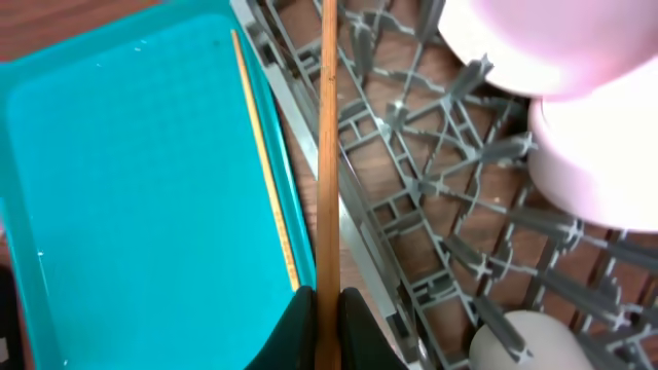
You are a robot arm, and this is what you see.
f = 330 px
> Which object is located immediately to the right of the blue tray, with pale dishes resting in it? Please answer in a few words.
A grey dish rack
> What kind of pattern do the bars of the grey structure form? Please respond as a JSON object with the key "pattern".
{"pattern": "grid"}
> Camera distance of the pale bowl at pixel <595, 163>?
7.2 inches.
> Depth to the wooden chopstick at pixel <329, 154>, please.
4.2 inches.
> Point <66, 120> is less than 6.2 inches from camera, true?
No.
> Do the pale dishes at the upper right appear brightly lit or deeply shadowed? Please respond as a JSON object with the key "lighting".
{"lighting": "brightly lit"}
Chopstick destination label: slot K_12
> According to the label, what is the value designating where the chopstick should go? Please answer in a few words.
Slot K_12
